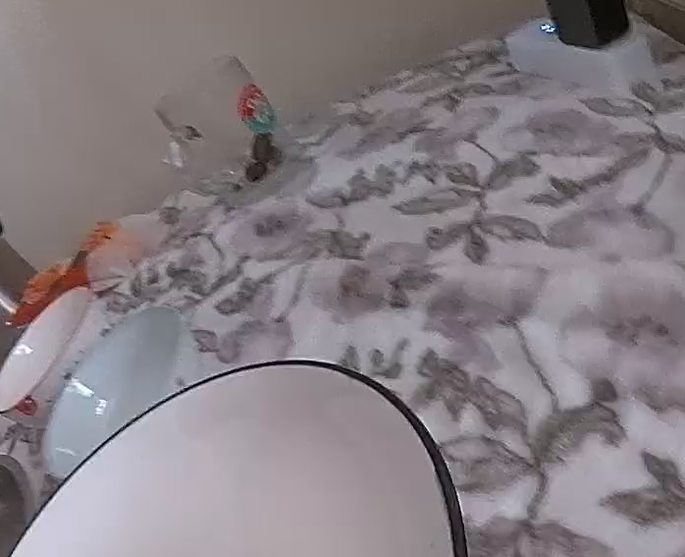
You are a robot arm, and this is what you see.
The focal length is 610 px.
[INFO] the charger near (584, 2)/point (612, 214) closer to camera: Point (612, 214).
[INFO] point (383, 15)/point (335, 378) closer to camera: Point (335, 378).
[INFO] depth reading for point (306, 130): 56.9 cm.
[INFO] the charger near (584, 2) → point (612, 214) length: 16.6 cm.
[INFO] viewer distance to point (142, 50): 58.9 cm.
[INFO] point (10, 179) distance to camera: 65.4 cm.
[INFO] camera-to-point (361, 35) distance: 58.7 cm.
